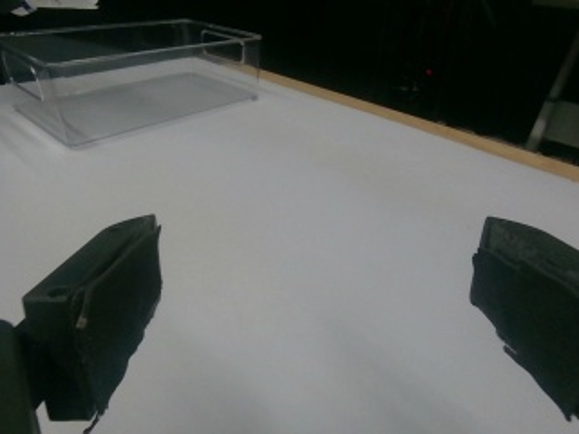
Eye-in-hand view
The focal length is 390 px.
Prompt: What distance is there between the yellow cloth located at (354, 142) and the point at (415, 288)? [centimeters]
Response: Not in the image

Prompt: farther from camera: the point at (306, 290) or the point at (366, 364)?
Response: The point at (306, 290)

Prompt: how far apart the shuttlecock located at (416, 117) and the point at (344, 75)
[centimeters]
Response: Shuttlecock not visible

